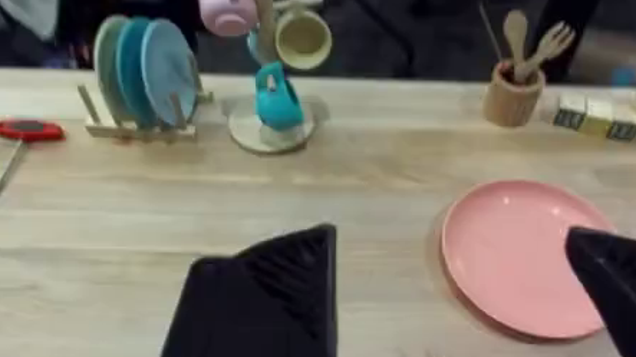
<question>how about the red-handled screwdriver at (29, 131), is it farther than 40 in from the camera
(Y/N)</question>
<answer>N</answer>
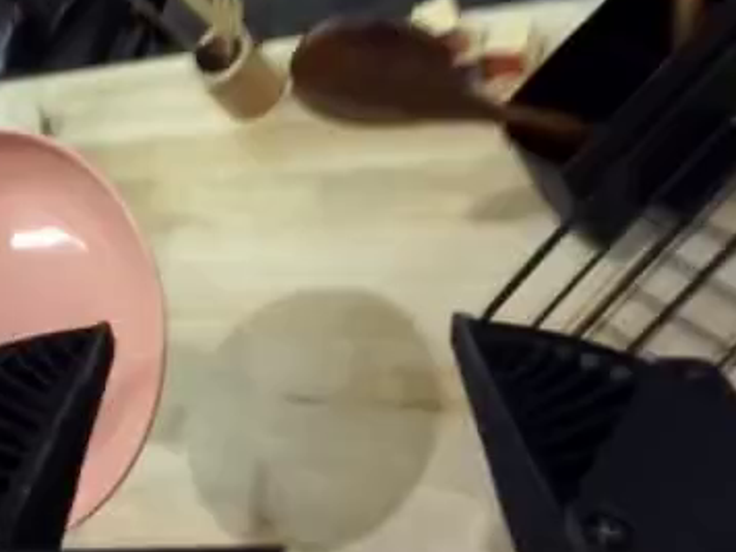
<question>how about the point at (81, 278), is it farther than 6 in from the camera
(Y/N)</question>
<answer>Y</answer>
